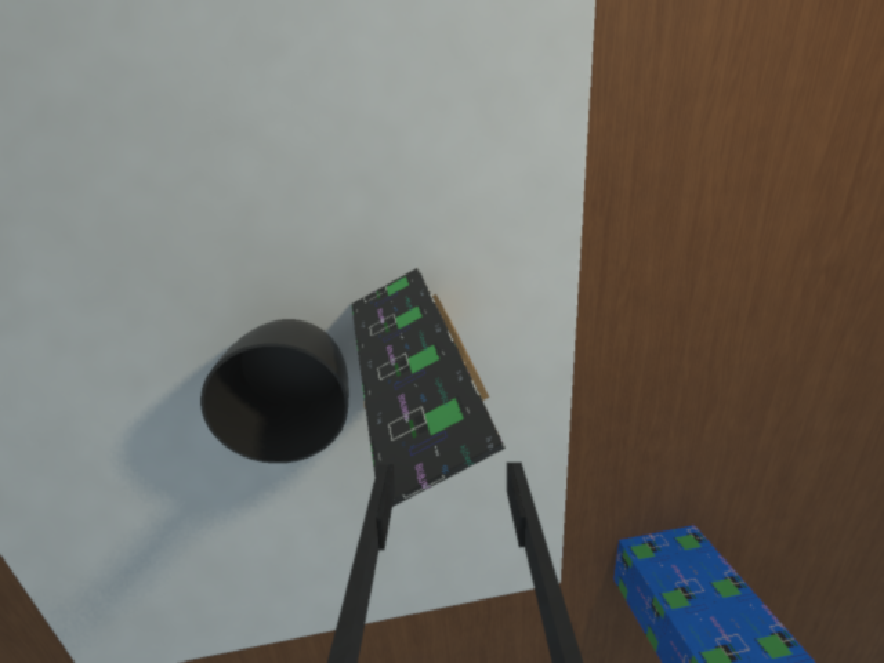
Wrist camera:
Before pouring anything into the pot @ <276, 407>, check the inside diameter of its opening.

10.0 cm.

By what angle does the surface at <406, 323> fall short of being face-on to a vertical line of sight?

79 degrees.

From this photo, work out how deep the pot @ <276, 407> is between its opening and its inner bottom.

6.8 cm.

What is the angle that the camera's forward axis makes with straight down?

24 degrees.

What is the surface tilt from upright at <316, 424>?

6 degrees.

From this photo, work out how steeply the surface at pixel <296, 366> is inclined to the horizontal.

0 degrees.

